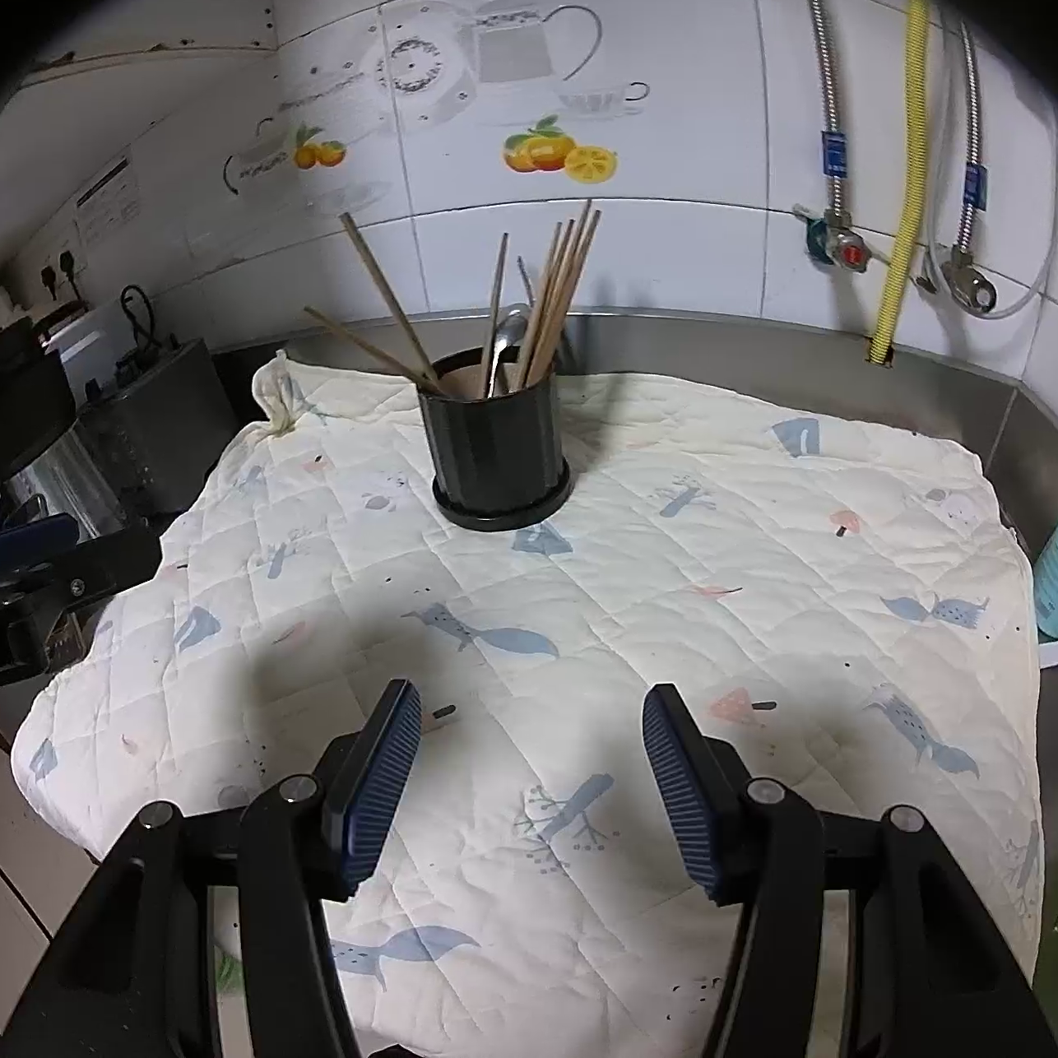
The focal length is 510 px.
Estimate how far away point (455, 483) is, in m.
0.373
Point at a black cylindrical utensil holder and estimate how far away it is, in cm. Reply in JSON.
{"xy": [500, 466], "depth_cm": 35.4}
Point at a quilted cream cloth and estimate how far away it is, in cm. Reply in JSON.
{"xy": [829, 584], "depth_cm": 31.3}
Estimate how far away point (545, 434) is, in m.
0.361
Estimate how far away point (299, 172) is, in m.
0.378
